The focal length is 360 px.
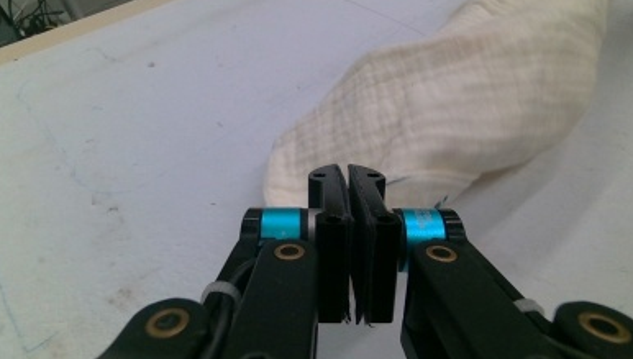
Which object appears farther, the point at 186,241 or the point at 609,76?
the point at 609,76

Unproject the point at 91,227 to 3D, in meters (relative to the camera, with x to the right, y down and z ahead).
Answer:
(-0.124, 0.026, 0.190)

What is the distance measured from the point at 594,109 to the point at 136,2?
42.4 cm

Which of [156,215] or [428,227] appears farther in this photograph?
[156,215]

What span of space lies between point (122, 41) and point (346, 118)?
0.821 feet

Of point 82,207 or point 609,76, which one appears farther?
point 609,76

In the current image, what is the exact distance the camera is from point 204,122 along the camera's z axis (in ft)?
0.804

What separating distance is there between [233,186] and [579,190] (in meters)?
0.199

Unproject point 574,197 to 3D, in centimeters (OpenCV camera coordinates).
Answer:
(14.4, 1.0, 20.1)

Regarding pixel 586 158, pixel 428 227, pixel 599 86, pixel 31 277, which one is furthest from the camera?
pixel 599 86

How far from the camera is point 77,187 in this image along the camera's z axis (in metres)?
0.208

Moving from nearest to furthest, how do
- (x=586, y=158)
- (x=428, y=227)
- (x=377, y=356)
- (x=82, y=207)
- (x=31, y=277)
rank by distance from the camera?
(x=428, y=227)
(x=377, y=356)
(x=31, y=277)
(x=82, y=207)
(x=586, y=158)

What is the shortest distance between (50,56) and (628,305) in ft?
1.417

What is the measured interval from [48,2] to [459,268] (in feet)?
6.396

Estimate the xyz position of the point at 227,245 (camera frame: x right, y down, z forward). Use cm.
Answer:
(-4.6, 3.4, 18.3)

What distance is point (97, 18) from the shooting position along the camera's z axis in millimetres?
347

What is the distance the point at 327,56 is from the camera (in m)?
0.294

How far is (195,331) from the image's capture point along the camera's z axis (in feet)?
0.177

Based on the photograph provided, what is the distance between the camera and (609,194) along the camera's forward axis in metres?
0.203

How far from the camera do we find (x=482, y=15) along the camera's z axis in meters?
0.204

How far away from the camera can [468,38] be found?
0.194 metres

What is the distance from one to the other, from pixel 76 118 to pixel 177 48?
0.105 m

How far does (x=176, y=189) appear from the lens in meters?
0.207
